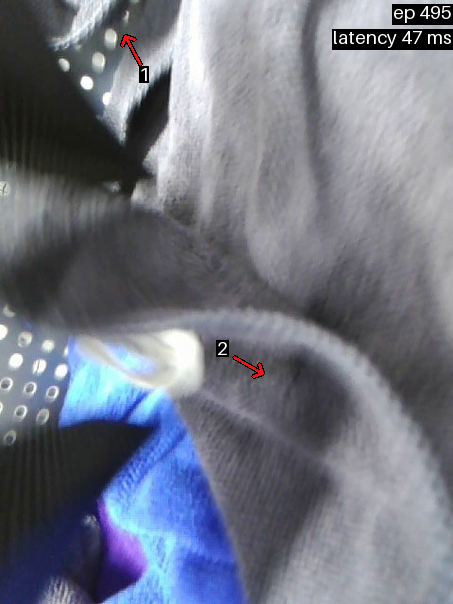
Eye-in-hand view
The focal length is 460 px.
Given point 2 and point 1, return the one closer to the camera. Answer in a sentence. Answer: Of the two, point 2 and point 1, the one nearest the camera is point 2.
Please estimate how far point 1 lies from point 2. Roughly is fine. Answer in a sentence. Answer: From point 1 to point 2 it is 138 millimeters.
